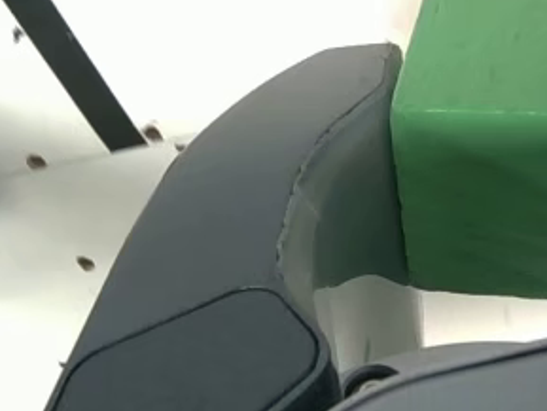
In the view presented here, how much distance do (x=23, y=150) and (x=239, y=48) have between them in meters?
0.126

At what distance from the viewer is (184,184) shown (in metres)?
0.093

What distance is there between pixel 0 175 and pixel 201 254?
316 millimetres

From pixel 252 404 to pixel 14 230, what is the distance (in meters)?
0.358

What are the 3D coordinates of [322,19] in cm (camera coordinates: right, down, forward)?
(1.8, -6.9, 27.3)

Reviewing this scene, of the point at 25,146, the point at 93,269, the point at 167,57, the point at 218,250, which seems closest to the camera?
the point at 218,250

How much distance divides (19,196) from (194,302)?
1.067 ft

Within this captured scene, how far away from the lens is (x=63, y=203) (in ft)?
1.243

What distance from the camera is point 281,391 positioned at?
0.226 ft

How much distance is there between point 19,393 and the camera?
0.514 metres

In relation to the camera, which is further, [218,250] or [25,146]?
[25,146]

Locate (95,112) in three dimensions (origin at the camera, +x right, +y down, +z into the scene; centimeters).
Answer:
(-7.6, -4.1, 33.3)

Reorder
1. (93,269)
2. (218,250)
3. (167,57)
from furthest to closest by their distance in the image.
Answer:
(93,269)
(167,57)
(218,250)

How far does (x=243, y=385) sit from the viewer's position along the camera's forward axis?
0.070m

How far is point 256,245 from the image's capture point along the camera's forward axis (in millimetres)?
82

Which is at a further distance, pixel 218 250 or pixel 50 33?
pixel 50 33

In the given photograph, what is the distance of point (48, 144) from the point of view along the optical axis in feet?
1.163

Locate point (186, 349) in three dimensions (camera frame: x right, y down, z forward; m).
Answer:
(-0.008, 0.013, 0.074)

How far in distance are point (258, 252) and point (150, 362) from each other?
0.015 metres

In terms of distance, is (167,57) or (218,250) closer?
(218,250)

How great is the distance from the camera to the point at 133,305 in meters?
0.080

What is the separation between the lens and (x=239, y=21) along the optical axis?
0.283m
